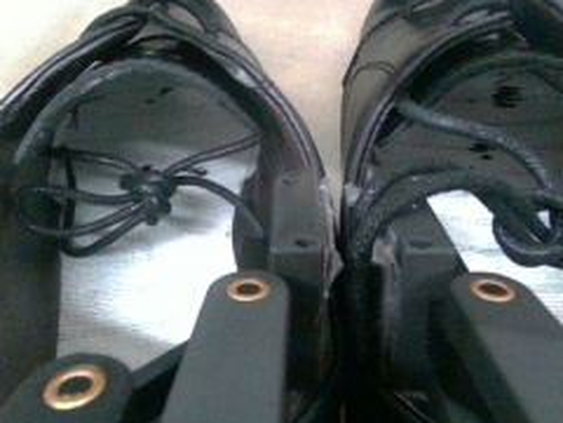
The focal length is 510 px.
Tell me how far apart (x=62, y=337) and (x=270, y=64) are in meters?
0.170

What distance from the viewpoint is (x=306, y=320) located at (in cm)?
8.4

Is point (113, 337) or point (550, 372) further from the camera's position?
point (113, 337)

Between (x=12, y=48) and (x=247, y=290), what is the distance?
30.5cm

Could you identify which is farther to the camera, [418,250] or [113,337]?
[113,337]

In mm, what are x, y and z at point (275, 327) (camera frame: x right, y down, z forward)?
(-1, 15, 67)

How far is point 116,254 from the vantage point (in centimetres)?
21.7

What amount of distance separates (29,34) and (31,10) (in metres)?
0.023

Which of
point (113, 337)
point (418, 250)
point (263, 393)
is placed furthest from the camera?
point (113, 337)

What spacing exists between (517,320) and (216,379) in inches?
1.56

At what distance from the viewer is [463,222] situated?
7.99 inches

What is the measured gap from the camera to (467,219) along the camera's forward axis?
0.203m

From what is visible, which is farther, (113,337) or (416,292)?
(113,337)

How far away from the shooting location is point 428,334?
0.083 m

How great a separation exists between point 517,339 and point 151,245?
17.6 cm

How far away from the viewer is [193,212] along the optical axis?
0.224 metres

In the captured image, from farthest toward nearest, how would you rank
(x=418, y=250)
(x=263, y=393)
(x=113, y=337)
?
(x=113, y=337) > (x=418, y=250) > (x=263, y=393)

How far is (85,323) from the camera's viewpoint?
0.206 m

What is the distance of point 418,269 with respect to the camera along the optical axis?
0.266ft

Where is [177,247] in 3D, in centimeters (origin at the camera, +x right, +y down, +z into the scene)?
(-4.4, 1.5, 21.7)

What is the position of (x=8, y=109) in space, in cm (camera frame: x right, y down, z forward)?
(-8.9, -3.3, 16.5)

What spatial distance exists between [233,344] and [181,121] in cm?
17.0

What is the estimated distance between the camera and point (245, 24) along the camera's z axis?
0.970 ft
